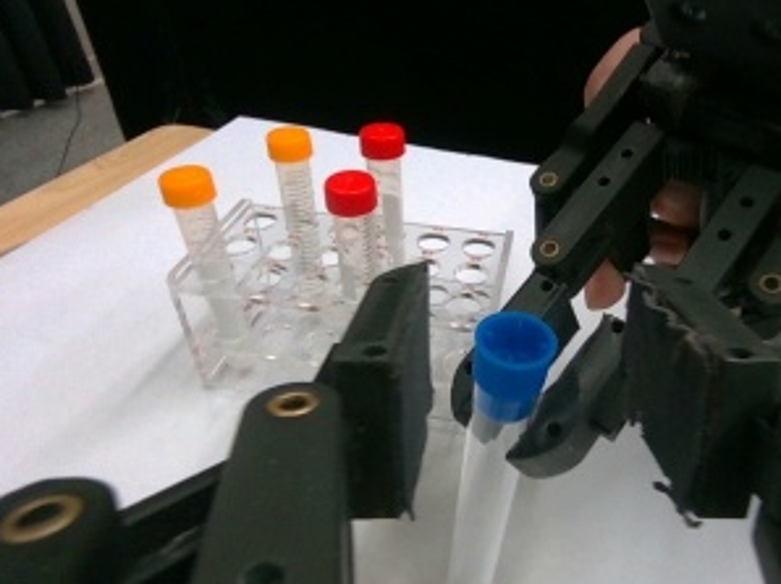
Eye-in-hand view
A helper must lay a rope straight from the camera to one object. Which requires the shortest rope, the red cap seen at 352,184 or the blue-capped tube seen at 512,339? The blue-capped tube.
Suppose the lens is sharp at the distance of the red cap seen at 352,184. Is the blue-capped tube seen at 512,339 blurry from being behind the focus or in front of the focus? In front of the focus.
In image terms, which way, right or left, should the gripper shift to go from the red cap seen at 352,184 over to the blue-capped tube seen at 512,339? Right.
After rotating the image 180 degrees, would the red cap seen at 352,184 be shown lower than the blue-capped tube seen at 512,339? Yes.
